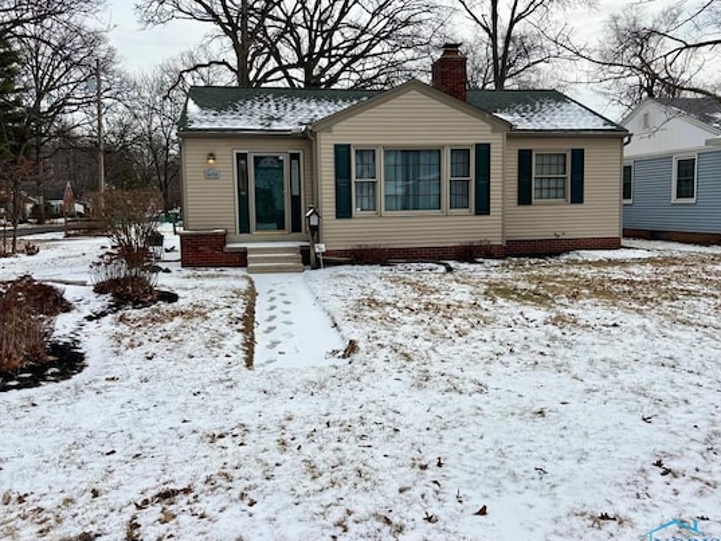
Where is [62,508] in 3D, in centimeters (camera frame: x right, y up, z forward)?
(-159, -126, 294)

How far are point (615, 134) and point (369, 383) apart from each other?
11.0 m

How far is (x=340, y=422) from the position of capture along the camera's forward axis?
4.00 m

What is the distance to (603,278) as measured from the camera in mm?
9724

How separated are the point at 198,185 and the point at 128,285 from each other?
14.7ft

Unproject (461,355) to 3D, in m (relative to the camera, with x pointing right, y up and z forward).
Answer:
(1.00, -0.84, 5.45)

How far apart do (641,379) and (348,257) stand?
7482mm

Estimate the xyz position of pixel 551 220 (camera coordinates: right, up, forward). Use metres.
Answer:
(4.62, 1.21, 13.29)

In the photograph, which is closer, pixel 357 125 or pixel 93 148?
pixel 357 125

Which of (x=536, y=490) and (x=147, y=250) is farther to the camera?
(x=147, y=250)

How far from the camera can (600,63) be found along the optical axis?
4.72m

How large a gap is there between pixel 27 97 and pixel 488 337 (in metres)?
36.6

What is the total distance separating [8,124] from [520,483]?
37098 millimetres

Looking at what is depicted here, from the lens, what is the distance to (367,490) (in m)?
3.10

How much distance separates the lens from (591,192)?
13.4m

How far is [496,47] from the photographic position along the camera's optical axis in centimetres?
2652

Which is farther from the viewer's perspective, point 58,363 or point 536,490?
point 58,363

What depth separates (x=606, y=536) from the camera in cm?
268

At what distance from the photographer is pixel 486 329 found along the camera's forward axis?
6346 millimetres

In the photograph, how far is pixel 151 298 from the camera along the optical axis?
24.9ft

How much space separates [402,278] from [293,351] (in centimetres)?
441

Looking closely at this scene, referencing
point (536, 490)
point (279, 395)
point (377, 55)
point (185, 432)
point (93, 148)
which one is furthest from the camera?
point (93, 148)

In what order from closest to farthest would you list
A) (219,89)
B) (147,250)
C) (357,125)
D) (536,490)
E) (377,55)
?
(536,490)
(147,250)
(357,125)
(219,89)
(377,55)
